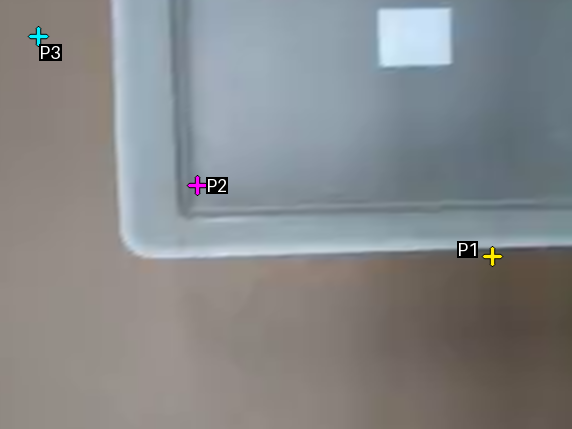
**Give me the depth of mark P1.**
roughly 548 mm

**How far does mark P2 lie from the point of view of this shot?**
roughly 558 mm

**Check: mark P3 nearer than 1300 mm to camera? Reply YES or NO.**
YES

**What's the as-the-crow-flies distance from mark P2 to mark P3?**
roughly 137 mm

